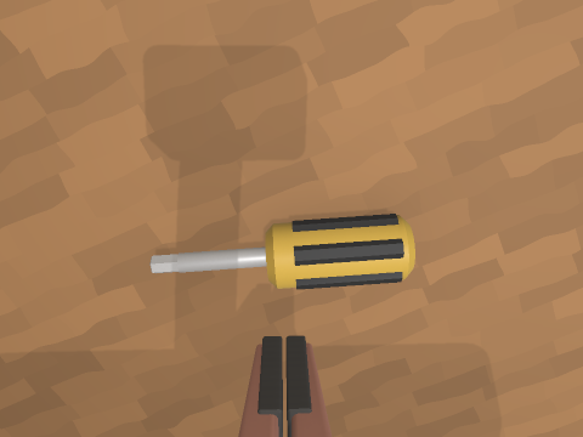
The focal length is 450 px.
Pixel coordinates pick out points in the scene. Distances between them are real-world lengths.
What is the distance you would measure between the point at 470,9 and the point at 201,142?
4.13 inches

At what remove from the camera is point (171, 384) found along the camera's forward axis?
0.203 meters

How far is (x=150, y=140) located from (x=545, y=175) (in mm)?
151

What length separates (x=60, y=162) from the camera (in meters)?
0.168

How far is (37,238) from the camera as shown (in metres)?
0.178

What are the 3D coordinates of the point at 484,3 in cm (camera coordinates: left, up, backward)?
(-6.6, 7.3, -15.2)

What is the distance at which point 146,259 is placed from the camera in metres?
0.182

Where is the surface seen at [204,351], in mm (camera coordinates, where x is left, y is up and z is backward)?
(38, -58, -198)

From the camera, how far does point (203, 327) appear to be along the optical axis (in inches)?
7.61

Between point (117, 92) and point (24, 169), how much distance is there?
0.046m

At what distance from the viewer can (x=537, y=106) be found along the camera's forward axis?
0.538ft

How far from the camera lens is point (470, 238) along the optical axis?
0.182m

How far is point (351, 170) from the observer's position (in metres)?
0.171

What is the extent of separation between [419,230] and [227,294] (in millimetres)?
83
